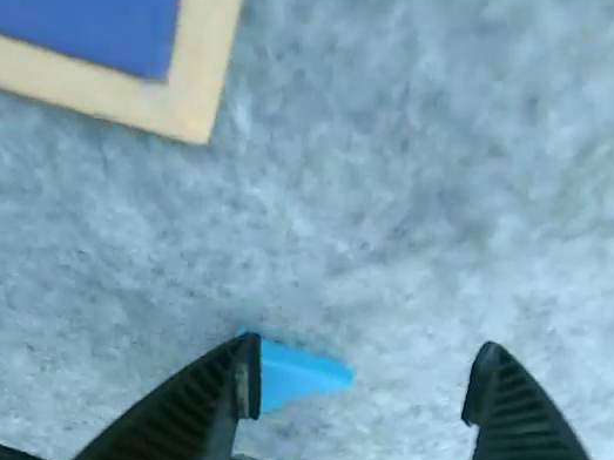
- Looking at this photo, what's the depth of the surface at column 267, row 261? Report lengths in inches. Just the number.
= 4.9
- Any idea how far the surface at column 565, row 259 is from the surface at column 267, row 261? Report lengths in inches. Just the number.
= 2.7
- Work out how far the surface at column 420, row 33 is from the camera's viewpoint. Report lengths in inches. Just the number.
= 3.9
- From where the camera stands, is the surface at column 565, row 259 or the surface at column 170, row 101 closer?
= surface at column 170, row 101
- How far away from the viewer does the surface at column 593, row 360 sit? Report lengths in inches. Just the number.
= 5.6
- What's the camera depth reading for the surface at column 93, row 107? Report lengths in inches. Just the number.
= 3.9
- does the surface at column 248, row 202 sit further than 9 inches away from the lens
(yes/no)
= no
